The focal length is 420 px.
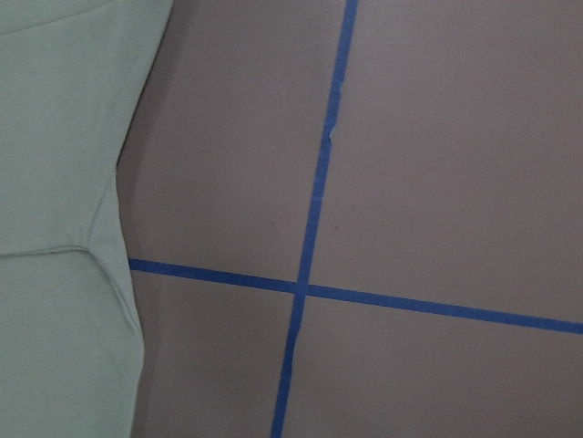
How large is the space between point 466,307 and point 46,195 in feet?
1.215

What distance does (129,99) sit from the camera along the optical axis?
35.0cm

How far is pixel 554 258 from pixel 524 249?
0.094 feet

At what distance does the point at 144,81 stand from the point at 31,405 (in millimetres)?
289

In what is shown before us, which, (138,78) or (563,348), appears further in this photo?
(563,348)

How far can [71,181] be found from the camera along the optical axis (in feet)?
1.144

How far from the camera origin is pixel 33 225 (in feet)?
1.142

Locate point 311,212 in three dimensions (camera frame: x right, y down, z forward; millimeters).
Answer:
(17, -5, 360)

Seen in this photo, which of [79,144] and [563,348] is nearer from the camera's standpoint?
[79,144]

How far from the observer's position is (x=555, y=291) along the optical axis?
372 mm

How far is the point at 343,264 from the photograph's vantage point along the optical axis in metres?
0.363

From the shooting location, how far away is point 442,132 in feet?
1.187

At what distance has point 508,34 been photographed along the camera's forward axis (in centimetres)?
36.0

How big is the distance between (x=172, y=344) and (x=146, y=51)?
0.247m

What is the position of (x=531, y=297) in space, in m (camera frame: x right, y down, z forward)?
(0.211, 0.071, 0.371)

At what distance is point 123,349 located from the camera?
0.359 meters

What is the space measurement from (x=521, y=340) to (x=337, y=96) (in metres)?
0.269

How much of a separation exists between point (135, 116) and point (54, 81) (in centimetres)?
7.2

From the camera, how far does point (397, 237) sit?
36.4 cm

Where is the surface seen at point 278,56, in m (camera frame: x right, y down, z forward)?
(-0.012, -0.135, 0.354)
